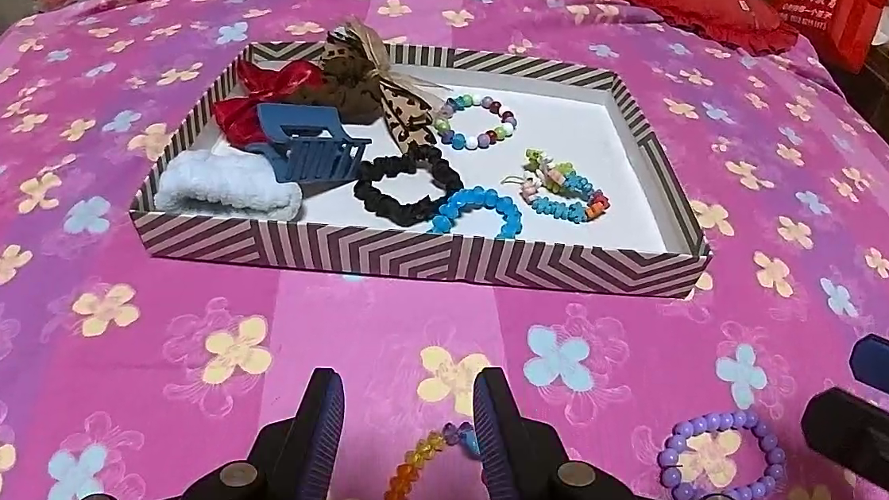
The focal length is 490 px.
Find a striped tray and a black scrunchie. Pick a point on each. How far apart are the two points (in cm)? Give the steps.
Striped tray: pixel (191, 237), depth: about 24.9 cm
Black scrunchie: pixel (430, 158), depth: about 31.4 cm
Difference in the image plane: about 14.3 cm
Depth difference = 31.4 - 24.9 = 6.5 cm
Straight-line distance = sqrt(difference in the image plane^2 + depth difference^2) = sqrt(14.3^2 + 6.5^2) = 15.7 cm
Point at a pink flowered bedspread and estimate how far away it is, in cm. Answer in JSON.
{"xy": [10, 362], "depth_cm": 20.8}
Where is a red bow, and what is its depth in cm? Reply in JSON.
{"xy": [235, 115], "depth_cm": 33.5}
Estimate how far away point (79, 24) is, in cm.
55.9
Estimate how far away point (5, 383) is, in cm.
19.9
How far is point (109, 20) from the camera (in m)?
0.573
